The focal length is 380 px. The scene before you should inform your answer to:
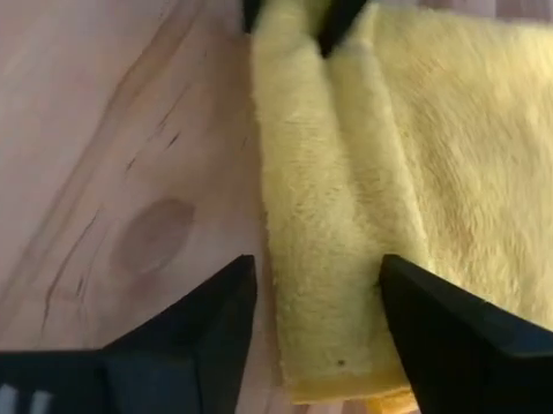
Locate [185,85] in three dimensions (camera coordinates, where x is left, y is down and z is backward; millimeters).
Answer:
(30, -40, -124)

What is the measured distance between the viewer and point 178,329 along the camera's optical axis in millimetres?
65

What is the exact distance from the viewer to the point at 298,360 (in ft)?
0.31

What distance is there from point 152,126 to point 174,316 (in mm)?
67

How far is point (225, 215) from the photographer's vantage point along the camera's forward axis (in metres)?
0.11

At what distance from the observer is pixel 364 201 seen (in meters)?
0.11

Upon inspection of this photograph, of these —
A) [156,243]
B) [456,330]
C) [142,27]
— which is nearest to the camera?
[456,330]

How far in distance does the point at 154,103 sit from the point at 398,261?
8.8 centimetres

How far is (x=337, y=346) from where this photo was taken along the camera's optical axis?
0.10 m

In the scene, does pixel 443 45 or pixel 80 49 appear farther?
pixel 443 45

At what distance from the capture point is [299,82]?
0.13m

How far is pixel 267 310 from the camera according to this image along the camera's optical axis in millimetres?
100

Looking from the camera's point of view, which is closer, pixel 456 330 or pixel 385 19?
pixel 456 330

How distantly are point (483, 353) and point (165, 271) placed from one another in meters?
0.07

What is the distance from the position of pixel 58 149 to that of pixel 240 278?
6.4 centimetres

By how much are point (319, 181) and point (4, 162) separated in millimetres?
87

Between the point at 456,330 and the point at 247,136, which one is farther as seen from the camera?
the point at 247,136

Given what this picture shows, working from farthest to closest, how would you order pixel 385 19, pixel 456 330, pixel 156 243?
pixel 385 19 > pixel 156 243 > pixel 456 330

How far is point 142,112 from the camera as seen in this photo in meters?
0.12

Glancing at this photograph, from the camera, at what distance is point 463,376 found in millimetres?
66

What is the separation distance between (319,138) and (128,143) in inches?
2.26

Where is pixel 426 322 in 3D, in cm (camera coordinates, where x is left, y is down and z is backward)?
(-3.2, 2.4, -7.8)

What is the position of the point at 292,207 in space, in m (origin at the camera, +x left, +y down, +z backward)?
(-0.005, 0.000, -0.108)
